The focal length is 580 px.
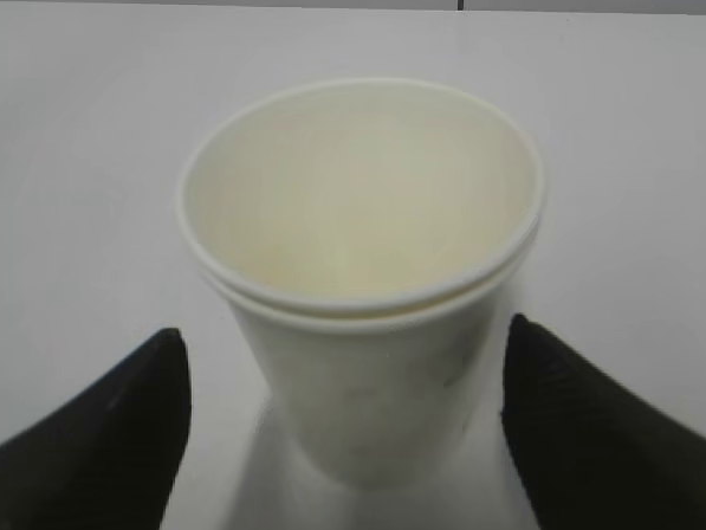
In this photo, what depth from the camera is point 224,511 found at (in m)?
0.161

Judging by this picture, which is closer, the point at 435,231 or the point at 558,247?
the point at 435,231

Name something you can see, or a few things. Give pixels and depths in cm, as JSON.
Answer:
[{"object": "cup", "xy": [367, 322], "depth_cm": 9.8}]

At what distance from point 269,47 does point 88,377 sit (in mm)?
236

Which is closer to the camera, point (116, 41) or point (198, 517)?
point (198, 517)

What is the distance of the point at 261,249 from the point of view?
13.7cm

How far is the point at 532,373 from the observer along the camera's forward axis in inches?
4.13

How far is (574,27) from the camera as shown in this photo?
0.343 meters

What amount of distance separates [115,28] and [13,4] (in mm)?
115

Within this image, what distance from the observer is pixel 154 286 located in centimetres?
22.1

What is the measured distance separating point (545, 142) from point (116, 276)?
0.638 ft

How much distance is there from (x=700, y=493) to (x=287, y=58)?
323 millimetres

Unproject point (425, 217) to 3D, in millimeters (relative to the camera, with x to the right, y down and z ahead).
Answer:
(19, -12, 148)

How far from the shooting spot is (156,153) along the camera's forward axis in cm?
28.3

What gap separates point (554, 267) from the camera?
0.698ft

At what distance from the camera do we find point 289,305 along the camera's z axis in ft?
0.320

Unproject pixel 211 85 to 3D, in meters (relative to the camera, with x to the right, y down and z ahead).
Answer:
(-0.080, -0.101, 0.325)

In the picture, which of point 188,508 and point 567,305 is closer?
point 188,508
